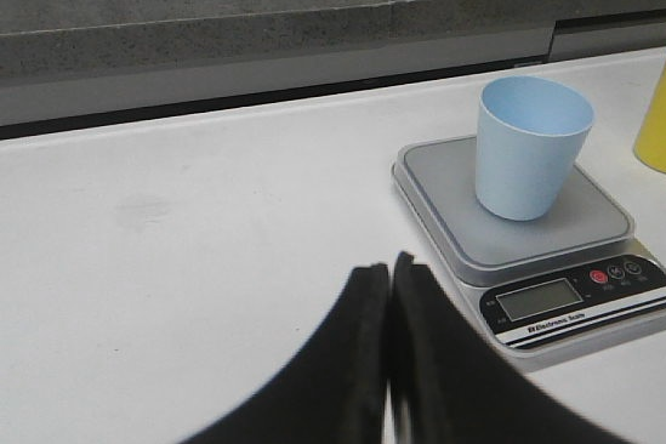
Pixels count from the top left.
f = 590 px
Which side of the frame should the arm head for if it wants to avoid the cup: right or left?
Options: right | left
left
Hit the cup from its left side, as seen in the image: would it move toward the picture's middle?
Options: no | yes
no
